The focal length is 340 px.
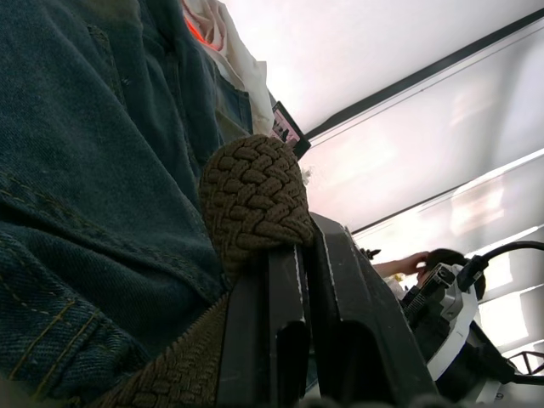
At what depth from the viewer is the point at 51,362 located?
90 millimetres

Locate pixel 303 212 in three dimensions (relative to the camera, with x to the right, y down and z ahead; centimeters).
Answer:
(0.8, 0.3, 8.1)

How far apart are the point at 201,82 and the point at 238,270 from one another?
0.937ft

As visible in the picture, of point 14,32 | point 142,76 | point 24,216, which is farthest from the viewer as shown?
point 142,76

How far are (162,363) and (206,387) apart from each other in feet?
0.035

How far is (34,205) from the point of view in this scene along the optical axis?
11.9 centimetres

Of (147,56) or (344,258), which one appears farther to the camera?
(147,56)

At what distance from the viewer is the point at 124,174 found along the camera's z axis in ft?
0.576

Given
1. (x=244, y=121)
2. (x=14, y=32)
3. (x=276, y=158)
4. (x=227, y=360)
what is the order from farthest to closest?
(x=244, y=121) > (x=14, y=32) > (x=276, y=158) > (x=227, y=360)

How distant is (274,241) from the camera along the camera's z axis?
74 millimetres

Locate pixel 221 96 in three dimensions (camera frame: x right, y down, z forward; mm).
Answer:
(-70, -153, 488)

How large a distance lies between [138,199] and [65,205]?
46 millimetres

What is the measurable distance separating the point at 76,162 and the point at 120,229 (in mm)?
35

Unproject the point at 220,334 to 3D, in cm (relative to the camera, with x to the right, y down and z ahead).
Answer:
(-1.0, 2.7, 6.9)

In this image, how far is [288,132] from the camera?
114.3 cm

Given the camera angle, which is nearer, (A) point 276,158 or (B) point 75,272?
(A) point 276,158

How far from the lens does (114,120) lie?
18.8 cm

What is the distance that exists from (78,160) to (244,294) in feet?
0.399

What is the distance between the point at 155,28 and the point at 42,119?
22.0cm

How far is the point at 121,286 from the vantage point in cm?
13.1

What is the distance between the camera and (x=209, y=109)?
0.321m

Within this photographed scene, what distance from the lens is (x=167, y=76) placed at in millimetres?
297

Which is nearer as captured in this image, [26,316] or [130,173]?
[26,316]
